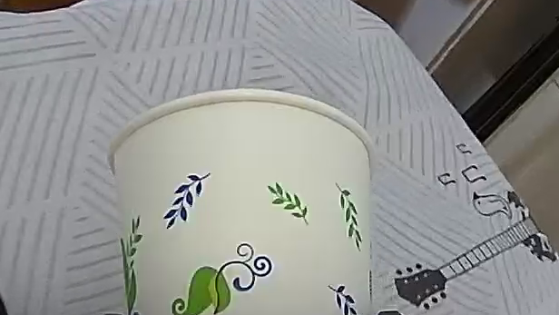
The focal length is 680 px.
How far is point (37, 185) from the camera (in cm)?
20.9
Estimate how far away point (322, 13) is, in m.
0.311
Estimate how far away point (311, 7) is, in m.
0.309
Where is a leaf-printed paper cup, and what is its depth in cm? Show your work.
Location: (247, 188)
Edge pixels: (125, 286), (370, 268)
Span in the image = √((370 − 125)² + (286 − 268)²) = 246 px
Real span ≈ 5.2 cm
Depth = focal length × real span ÷ span in the image = 680 × 5.2 ÷ 246 = 14.4 cm
